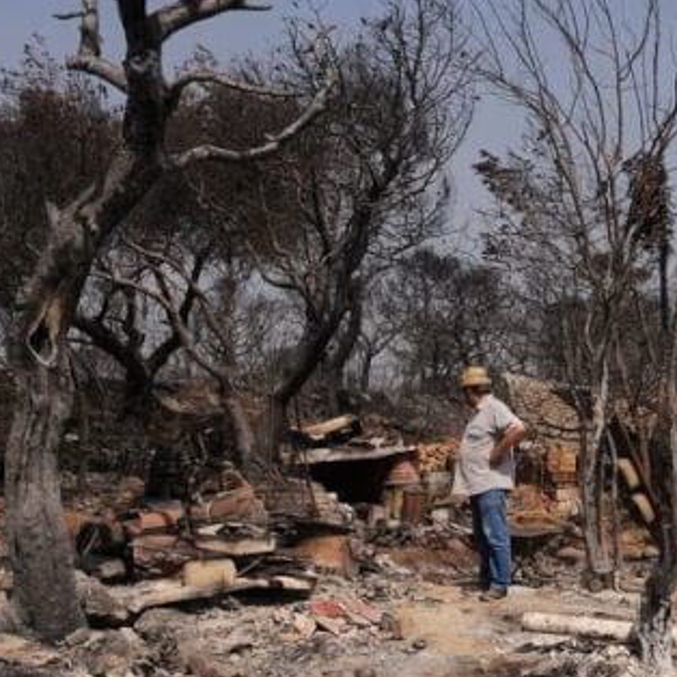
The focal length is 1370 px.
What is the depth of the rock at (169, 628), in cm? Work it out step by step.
Endpoints: (132, 627), (197, 627)
True size ≈ 38.2 cm
Size in the image = 197 - 132 = 65 px
Distance from the camera = focal length · true size / size in the image = 1370 · 38.2 / 65 = 805.1 cm
